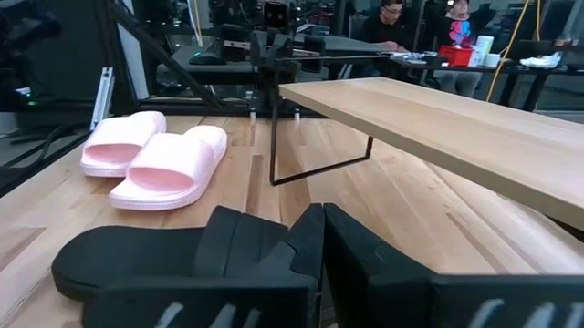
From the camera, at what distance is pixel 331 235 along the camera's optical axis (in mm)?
84

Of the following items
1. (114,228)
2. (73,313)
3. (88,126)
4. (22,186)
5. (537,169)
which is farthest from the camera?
(88,126)

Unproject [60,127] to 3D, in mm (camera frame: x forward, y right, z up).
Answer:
(614, -499, 80)

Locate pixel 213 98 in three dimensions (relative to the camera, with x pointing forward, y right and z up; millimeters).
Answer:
(723, -207, 162)

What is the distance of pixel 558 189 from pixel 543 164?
37 millimetres

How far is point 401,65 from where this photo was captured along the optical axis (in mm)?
2351

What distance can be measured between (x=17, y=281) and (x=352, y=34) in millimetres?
3382

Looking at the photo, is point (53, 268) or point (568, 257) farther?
point (568, 257)

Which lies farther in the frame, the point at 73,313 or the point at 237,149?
the point at 237,149

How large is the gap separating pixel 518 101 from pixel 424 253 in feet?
12.437

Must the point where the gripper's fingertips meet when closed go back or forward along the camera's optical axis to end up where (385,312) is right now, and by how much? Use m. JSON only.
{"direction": "back", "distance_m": 0.059}

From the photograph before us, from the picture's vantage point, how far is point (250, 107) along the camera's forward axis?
729 mm

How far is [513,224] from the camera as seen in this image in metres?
0.381

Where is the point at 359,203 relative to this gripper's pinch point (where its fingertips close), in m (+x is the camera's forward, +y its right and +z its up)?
(0.302, 0.075, -0.035)

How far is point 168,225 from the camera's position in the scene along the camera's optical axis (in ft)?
1.140

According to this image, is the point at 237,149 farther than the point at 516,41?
No

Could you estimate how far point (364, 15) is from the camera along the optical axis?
3.095 meters

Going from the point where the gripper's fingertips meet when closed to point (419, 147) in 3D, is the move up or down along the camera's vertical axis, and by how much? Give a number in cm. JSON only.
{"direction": "up", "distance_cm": 3.2}

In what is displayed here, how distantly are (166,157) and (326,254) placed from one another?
13.83 inches

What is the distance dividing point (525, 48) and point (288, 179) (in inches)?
121.57

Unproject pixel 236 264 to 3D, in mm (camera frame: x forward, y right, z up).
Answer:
(223, -47, -75)

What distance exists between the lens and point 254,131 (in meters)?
0.639

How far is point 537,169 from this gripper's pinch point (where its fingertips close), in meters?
0.165

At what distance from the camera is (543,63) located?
95.57 inches

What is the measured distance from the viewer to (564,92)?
3988 mm

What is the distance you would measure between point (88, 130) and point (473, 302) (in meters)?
0.735

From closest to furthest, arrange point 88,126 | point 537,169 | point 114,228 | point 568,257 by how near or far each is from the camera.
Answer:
point 537,169
point 114,228
point 568,257
point 88,126
